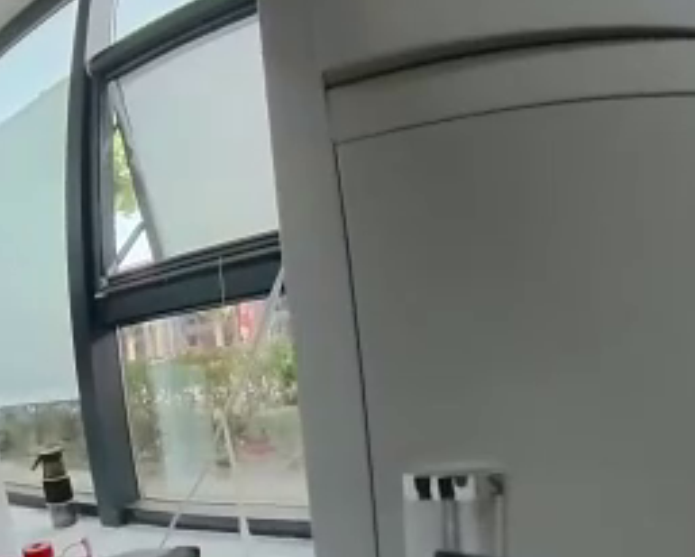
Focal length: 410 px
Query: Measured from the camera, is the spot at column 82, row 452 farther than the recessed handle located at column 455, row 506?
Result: yes
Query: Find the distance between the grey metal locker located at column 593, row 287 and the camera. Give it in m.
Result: about 0.148 m
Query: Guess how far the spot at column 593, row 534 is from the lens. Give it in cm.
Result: about 13.2 cm
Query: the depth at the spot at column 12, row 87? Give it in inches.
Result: about 56.5 in
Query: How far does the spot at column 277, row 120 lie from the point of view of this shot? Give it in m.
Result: about 0.193 m
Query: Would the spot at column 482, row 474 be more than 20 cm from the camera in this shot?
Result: no
